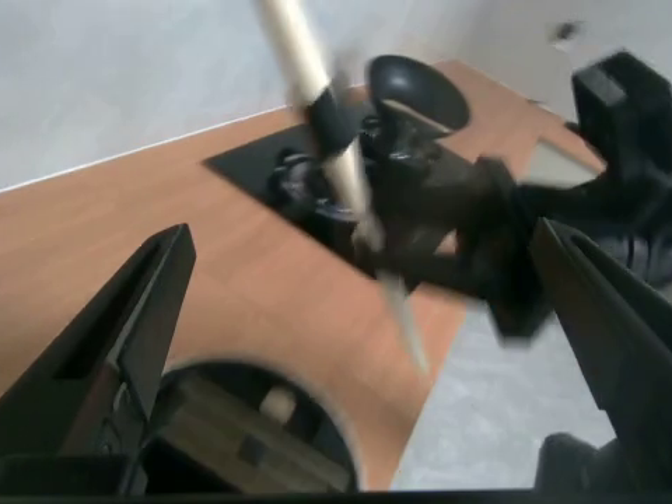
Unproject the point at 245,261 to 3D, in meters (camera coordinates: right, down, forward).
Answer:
(-0.114, 0.011, 0.571)

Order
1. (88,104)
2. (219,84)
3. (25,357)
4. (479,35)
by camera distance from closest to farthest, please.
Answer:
(25,357) → (88,104) → (219,84) → (479,35)

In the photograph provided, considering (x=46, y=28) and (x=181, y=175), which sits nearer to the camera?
(x=46, y=28)

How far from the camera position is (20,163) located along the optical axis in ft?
1.64

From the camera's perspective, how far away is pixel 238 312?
0.51 metres

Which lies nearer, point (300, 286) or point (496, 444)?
point (300, 286)

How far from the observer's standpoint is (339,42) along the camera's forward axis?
924 mm

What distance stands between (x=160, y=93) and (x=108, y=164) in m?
0.12

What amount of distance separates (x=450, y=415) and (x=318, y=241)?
1295 millimetres

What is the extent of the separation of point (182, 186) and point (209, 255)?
0.13 meters

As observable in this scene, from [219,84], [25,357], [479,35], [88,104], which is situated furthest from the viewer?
[479,35]

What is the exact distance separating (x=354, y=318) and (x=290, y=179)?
0.828 feet

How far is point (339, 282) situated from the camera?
62.7cm

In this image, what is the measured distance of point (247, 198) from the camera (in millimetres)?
654

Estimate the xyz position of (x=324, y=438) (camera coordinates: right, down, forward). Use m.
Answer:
(-0.007, 0.117, 0.280)

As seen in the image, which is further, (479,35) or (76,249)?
(479,35)

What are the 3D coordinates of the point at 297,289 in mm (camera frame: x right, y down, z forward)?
(-49, 47, 580)

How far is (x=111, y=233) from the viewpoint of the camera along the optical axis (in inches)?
20.25

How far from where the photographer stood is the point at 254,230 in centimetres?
61.6

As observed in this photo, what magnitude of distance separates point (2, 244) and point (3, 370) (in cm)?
14.1

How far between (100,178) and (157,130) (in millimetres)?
122

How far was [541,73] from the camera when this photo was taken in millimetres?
1668

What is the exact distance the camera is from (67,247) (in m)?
0.48
